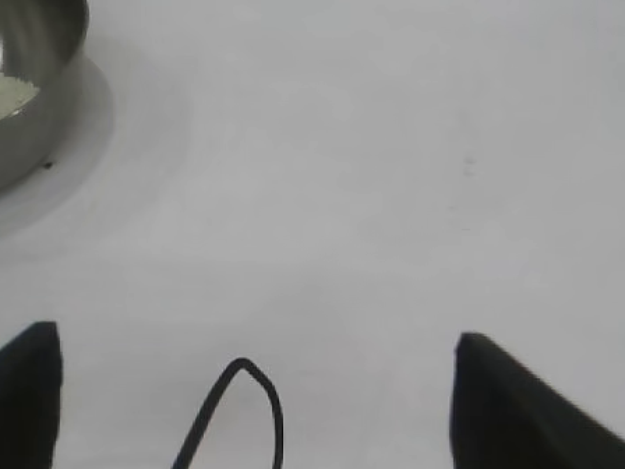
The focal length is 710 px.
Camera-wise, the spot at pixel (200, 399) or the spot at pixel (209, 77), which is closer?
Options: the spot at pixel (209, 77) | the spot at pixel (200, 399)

the spot at pixel (200, 399)

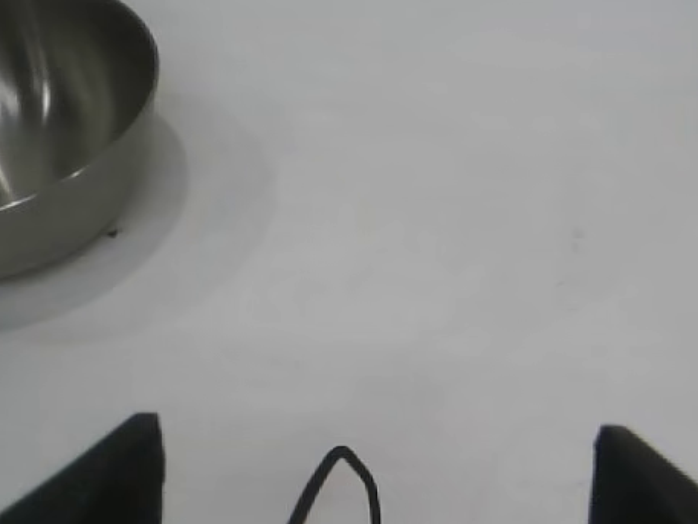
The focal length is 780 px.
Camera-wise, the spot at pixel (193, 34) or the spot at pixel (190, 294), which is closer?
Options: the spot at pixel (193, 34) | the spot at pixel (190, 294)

the spot at pixel (190, 294)

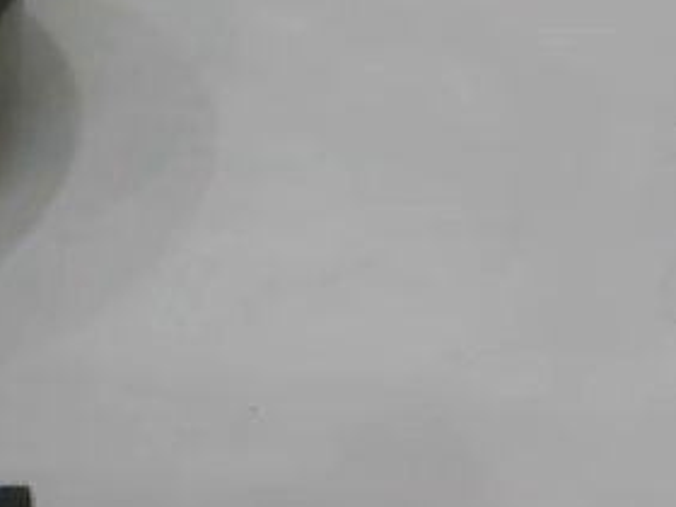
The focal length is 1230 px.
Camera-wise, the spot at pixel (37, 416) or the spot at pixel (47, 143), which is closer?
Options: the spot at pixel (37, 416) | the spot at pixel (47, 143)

the spot at pixel (37, 416)

